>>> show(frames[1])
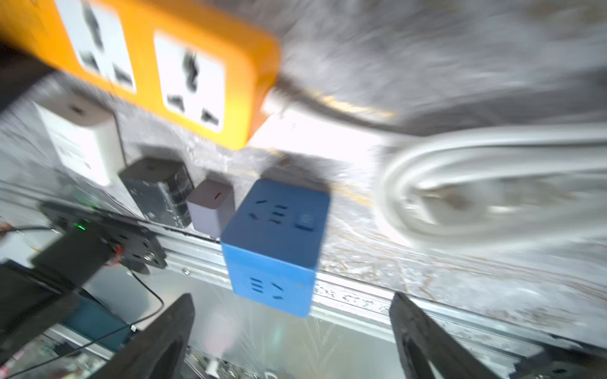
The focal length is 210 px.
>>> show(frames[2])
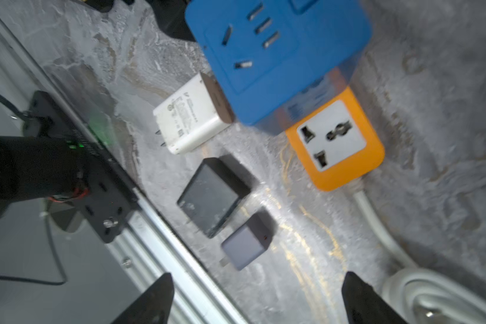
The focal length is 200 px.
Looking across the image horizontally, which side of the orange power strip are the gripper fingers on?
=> left
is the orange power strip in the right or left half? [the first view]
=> left
